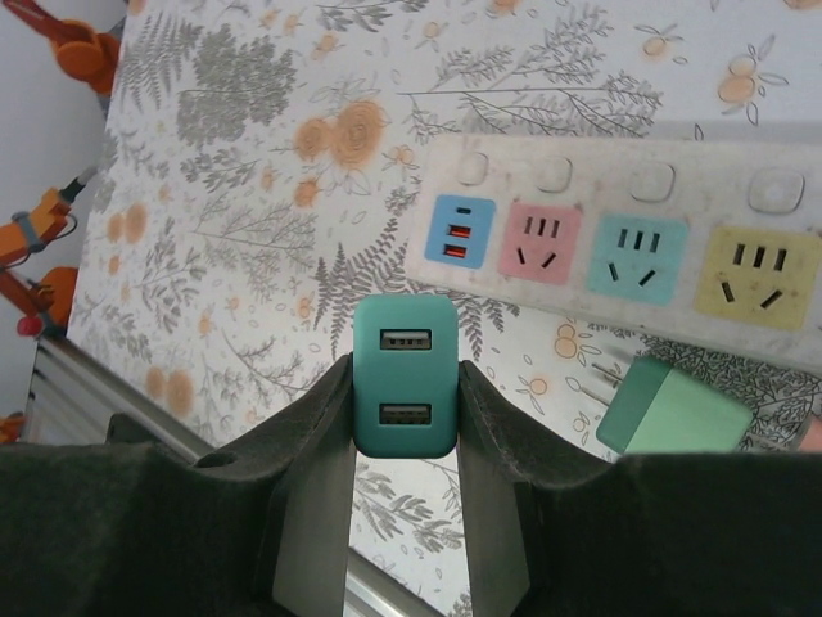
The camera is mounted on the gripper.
**Do you know how wide the teal plug at column 406, row 334 is?**
2.5 cm

**The teal plug at column 406, row 334: how long?
A. 2.2 cm B. 3.9 cm C. 6.8 cm**
B

**If you stretched a string from the teal plug at column 406, row 334 straight to the white power strip at column 683, row 241, how long would it be?
A. 22.1 cm B. 37.0 cm C. 7.9 cm D. 13.2 cm**
D

